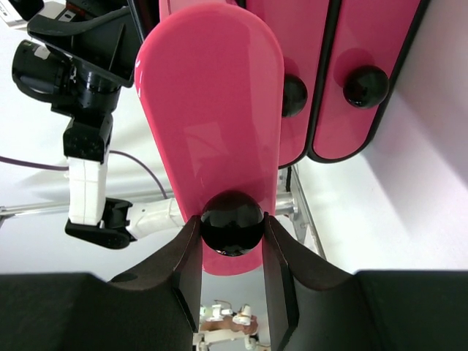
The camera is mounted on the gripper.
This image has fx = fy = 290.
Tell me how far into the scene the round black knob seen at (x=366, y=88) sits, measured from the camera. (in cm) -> 19.9
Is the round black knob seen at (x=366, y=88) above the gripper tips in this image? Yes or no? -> yes
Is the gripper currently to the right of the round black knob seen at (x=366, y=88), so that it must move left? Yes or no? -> no
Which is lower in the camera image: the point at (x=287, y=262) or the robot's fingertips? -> the point at (x=287, y=262)
